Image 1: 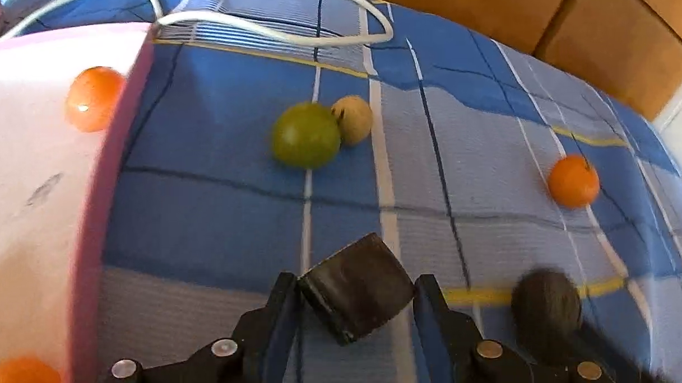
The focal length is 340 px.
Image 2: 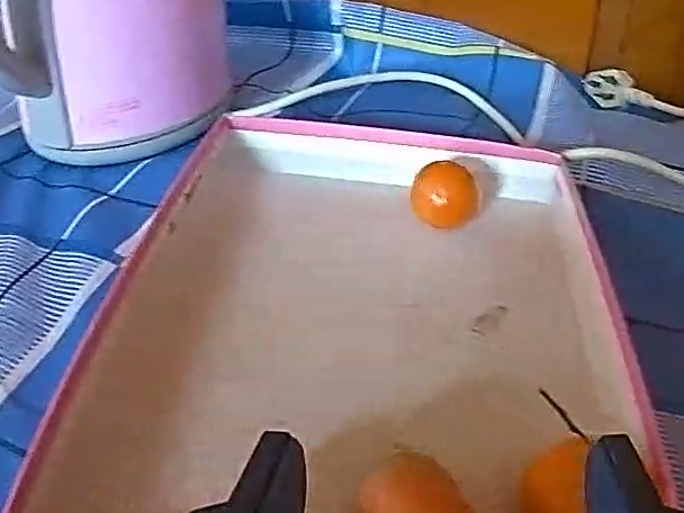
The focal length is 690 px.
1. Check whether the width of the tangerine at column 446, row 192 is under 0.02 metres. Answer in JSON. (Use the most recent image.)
{"result": false}
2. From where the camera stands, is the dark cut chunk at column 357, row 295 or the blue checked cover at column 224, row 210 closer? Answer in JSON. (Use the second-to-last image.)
{"result": "dark cut chunk"}
